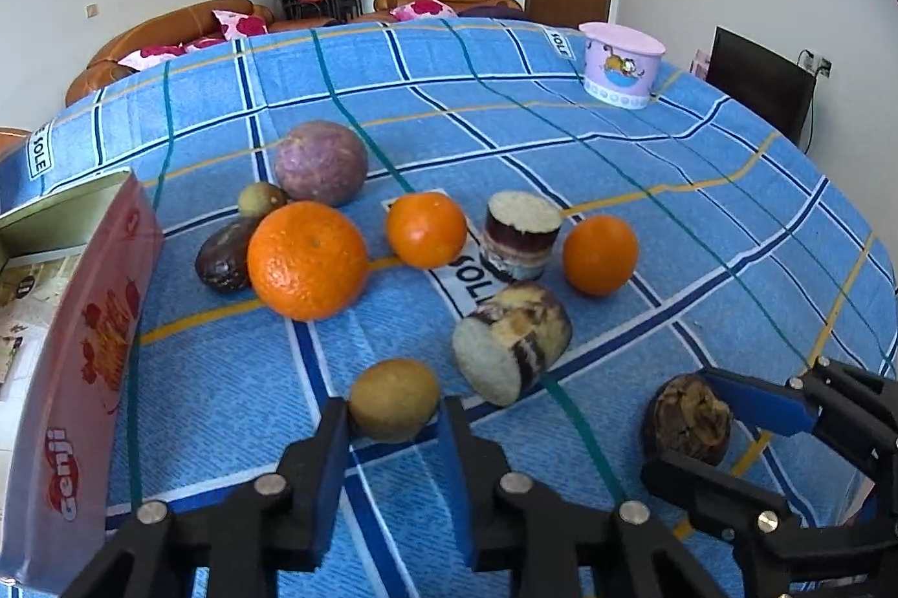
Question: To slide the dark fruit at (226, 259) to the horizontal centre of the photo, which way should it move, left or right?
Answer: right

Question: If the open pink tin box at (74, 359) were shoved to the left across the picture, would it head toward the edge or the middle?
Answer: the edge

